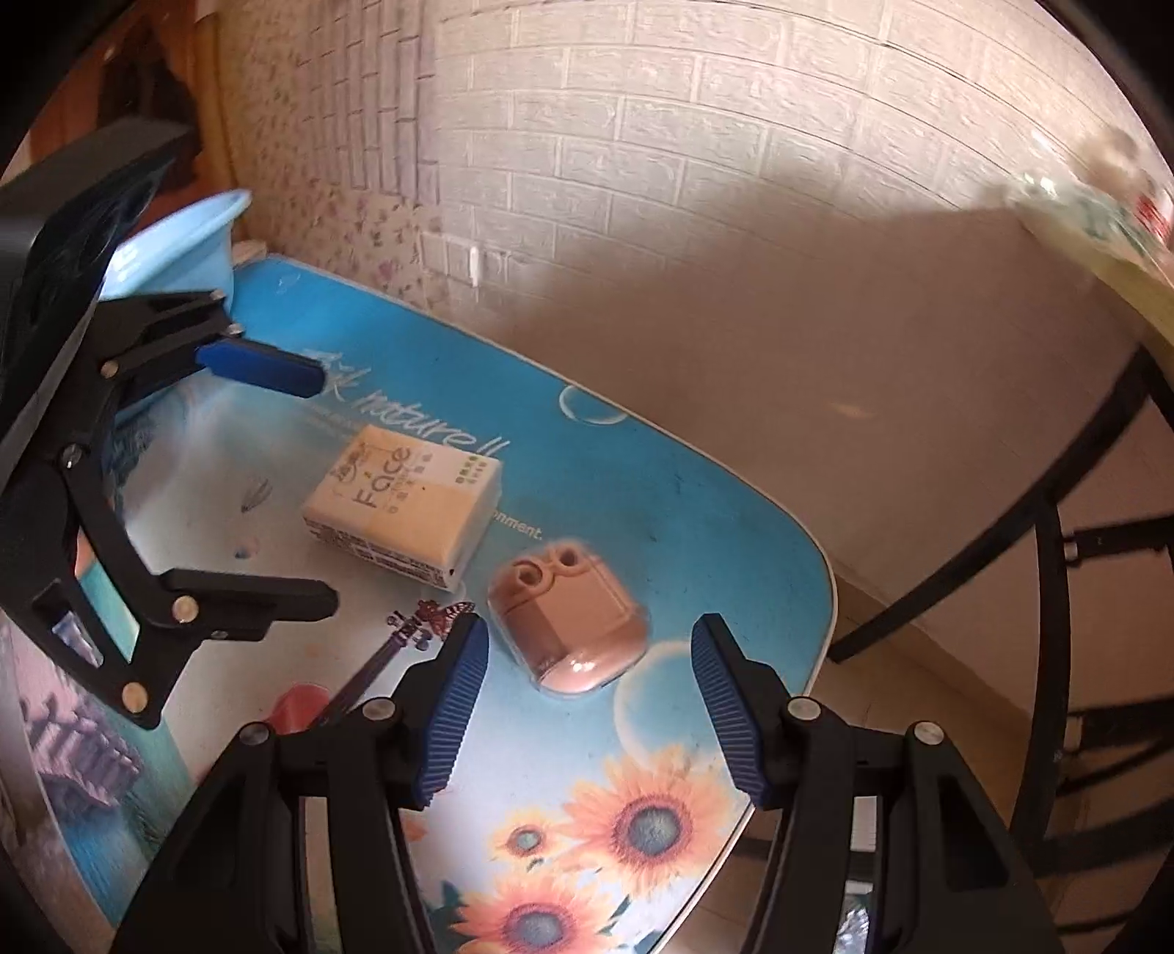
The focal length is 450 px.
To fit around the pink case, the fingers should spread 4 cm.
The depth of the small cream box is 14 cm.
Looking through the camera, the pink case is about 12 cm away.
